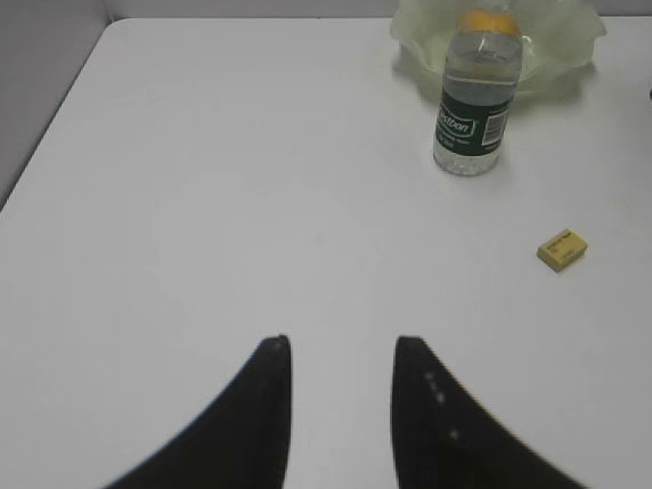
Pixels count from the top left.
Operator check: the yellow eraser left or right of TCP?
Answer: right
Compute the depth of the yellow eraser in camera coordinates. No need to be exact. Write numbers in words.
Answer: forty-three centimetres
